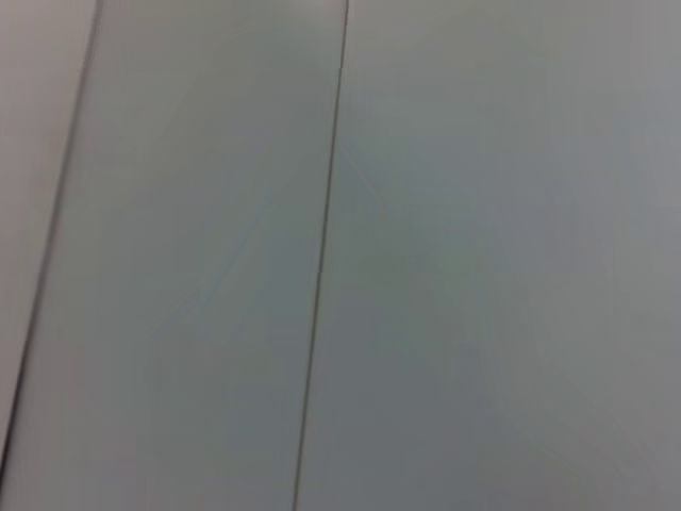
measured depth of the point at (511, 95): 42.7 cm.
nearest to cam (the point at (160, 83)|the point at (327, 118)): The point at (327, 118).
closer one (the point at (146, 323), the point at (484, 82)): The point at (484, 82).
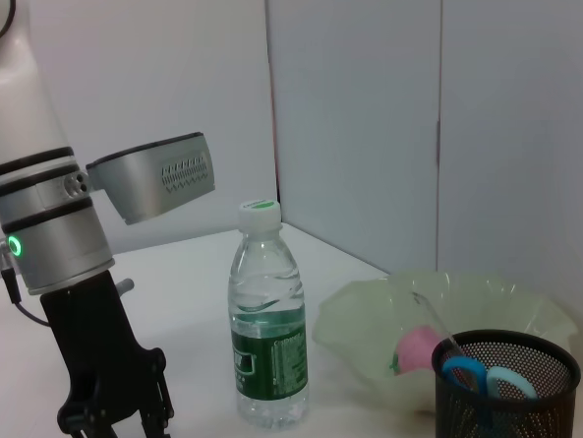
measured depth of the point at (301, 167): 92.6 cm.
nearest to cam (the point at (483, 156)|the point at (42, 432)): The point at (42, 432).
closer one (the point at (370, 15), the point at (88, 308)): The point at (88, 308).
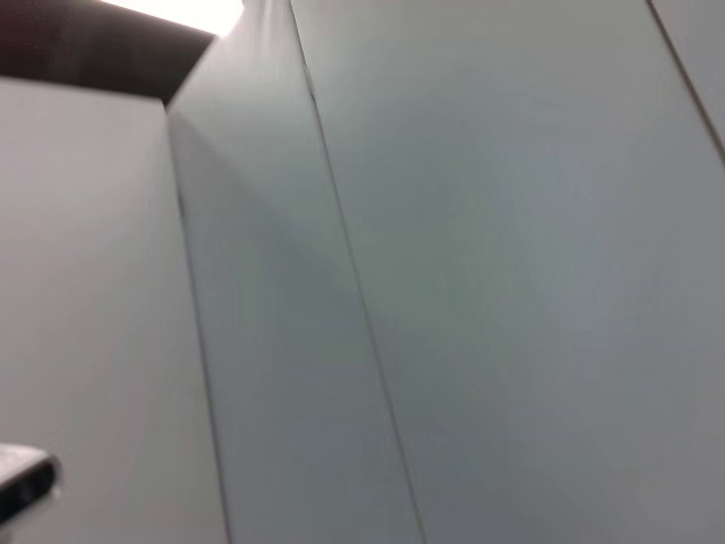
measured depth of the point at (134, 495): 91.7 cm.
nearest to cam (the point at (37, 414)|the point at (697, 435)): The point at (697, 435).
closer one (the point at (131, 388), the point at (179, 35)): The point at (131, 388).
